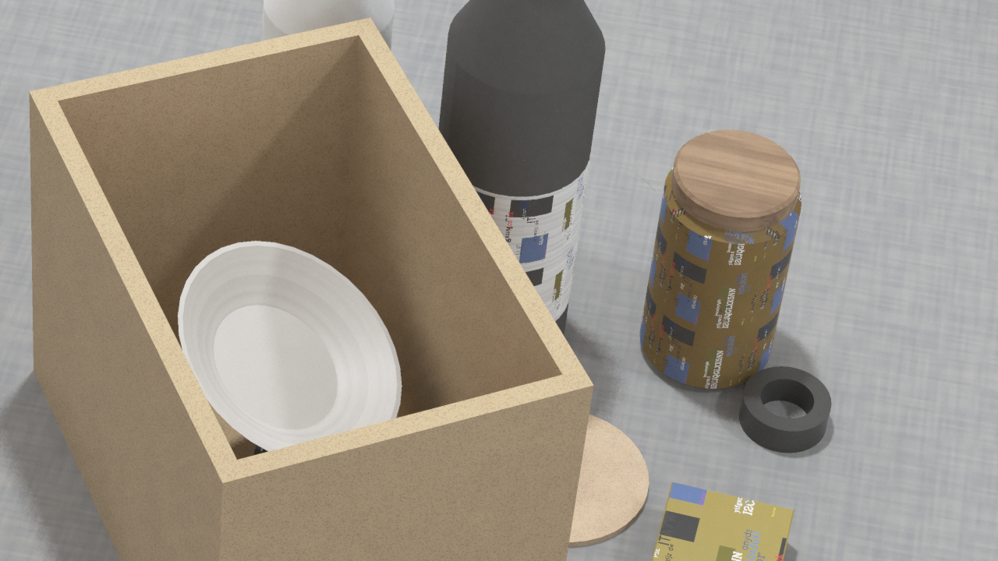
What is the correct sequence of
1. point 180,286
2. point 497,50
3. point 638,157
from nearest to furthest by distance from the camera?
point 497,50 → point 180,286 → point 638,157

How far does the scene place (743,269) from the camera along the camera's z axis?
1927mm

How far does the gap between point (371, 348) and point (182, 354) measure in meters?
0.21

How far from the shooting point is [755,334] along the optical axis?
1.98m

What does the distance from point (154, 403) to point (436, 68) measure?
53.3 centimetres

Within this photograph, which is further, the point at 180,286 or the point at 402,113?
the point at 180,286

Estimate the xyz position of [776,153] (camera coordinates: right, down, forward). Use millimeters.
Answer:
(161, -73, 1939)

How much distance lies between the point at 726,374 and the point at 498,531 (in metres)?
0.29

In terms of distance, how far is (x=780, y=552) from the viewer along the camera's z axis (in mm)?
1879

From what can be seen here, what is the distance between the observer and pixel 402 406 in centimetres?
195.0

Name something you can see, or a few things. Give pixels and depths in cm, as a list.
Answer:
- plate [286, 345]: 186.3 cm
- jar [720, 259]: 192.1 cm

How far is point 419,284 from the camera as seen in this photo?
1871 millimetres

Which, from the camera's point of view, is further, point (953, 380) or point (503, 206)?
point (953, 380)

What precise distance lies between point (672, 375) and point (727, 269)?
0.10 meters

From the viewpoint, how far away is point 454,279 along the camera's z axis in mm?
1815

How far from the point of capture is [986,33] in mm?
2264

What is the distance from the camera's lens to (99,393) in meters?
1.82

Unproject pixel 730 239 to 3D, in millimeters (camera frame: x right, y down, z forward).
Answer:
(132, -23, 1912)
